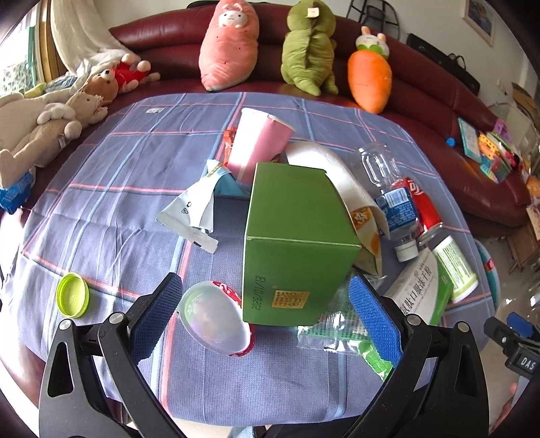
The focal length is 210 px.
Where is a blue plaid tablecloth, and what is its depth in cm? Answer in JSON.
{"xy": [101, 209], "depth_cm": 23.4}
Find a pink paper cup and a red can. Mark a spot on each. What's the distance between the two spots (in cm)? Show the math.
Pink paper cup: at (257, 145), depth ≈ 22.8 cm
Red can: at (425, 209), depth ≈ 22.3 cm
Offset across the image ≈ 24.3 cm
Depth offset = 22.8 - 22.3 = 0.5 cm
Straight-line distance = sqrt(offset across the image^2 + depth offset^2) = sqrt(24.3^2 + 0.5^2) = 24.3 cm
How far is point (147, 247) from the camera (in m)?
0.21
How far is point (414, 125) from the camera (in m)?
0.78
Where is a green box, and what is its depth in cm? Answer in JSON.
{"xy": [290, 243], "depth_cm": 9.9}
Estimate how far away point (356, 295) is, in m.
0.10
